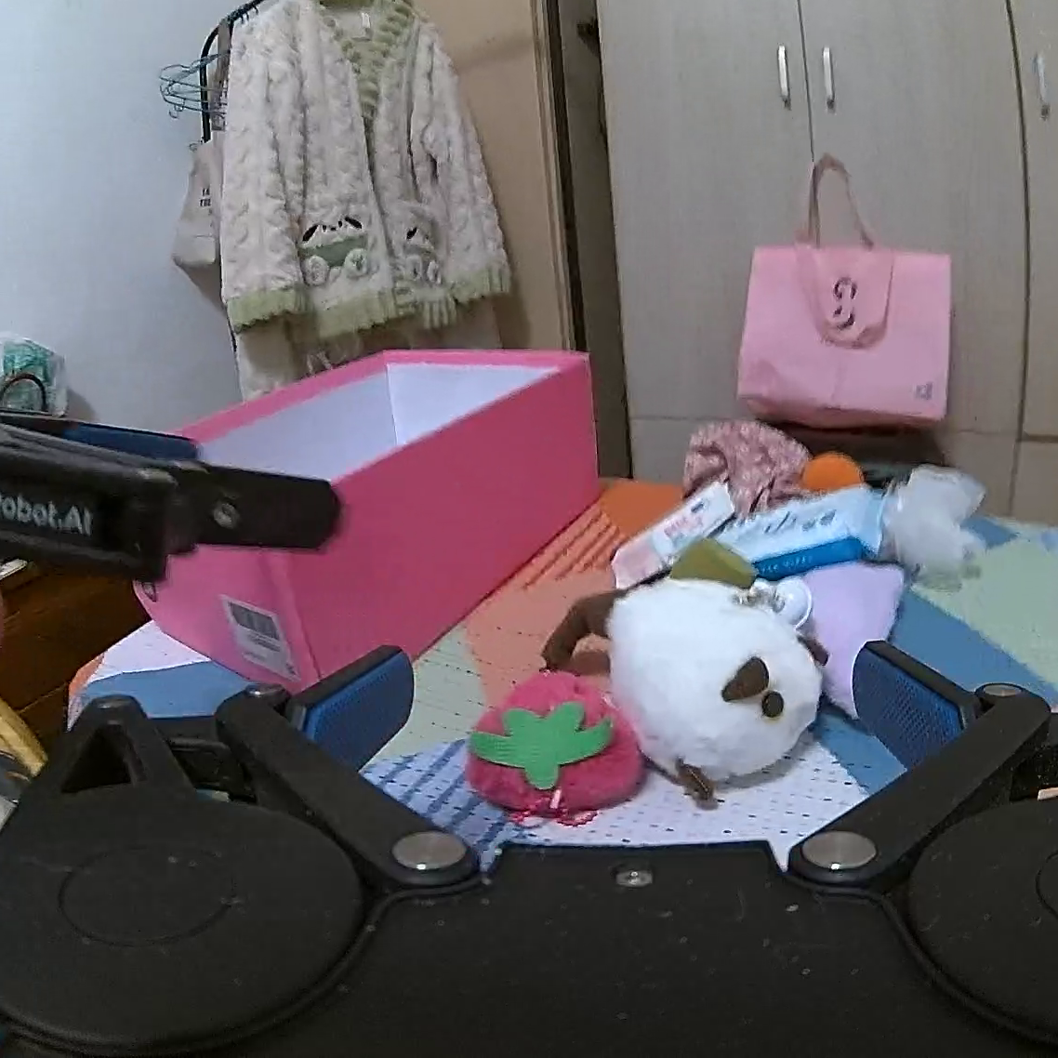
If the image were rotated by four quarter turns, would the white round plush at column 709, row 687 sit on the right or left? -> right
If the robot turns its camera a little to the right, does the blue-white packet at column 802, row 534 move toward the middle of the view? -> yes
